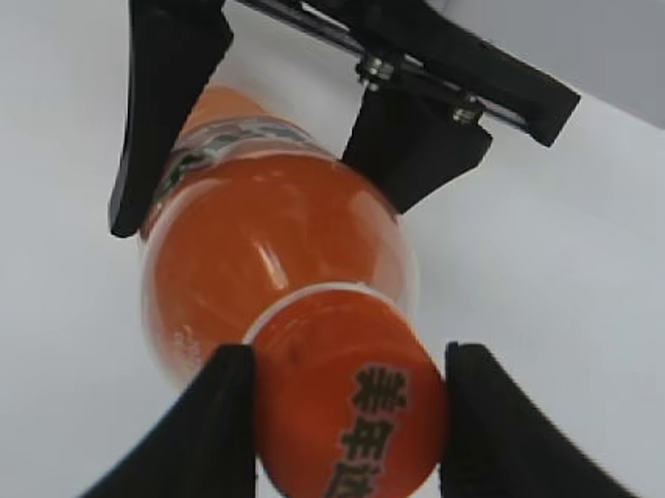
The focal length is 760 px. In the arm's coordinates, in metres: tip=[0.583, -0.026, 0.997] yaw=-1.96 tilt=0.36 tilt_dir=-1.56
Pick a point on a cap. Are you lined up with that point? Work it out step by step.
Cap: at (354, 430)
Where the gripper would land: (352, 407)
Offset right in the picture ≈ -0.003 m
Offset up in the picture ≈ 0.003 m
Picture right, in the arm's axes = (cos(yaw), sin(yaw)) = (cos(-1.96), sin(-1.96)) = (-0.379, -0.925)
Picture up, in the arm's axes = (-sin(yaw), cos(yaw)) = (0.925, -0.379)
Move = offset right × picture right + offset up × picture up = -0.003 × (-0.379, -0.925) + 0.003 × (0.925, -0.379) = (0.004, 0.002) m
Target = tip + move = (0.583, -0.026) + (0.004, 0.002) = (0.587, -0.024) m
Length of the move = √(0.004² + 0.002²) = 0.004 m
Lined up (within 0.02 m)? 0.004 < 0.02, so yes
